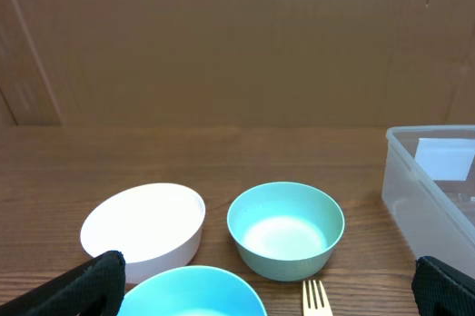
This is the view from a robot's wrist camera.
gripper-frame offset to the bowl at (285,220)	Right: 17 millimeters / down: 147 millimeters / forward: 218 millimeters
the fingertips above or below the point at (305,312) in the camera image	Above
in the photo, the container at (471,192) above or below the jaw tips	Above
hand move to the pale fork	Right: 42 millimeters / down: 158 millimeters / forward: 111 millimeters
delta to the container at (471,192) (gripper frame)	Right: 280 millimeters / down: 147 millimeters / forward: 279 millimeters
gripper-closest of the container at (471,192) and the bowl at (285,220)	The bowl
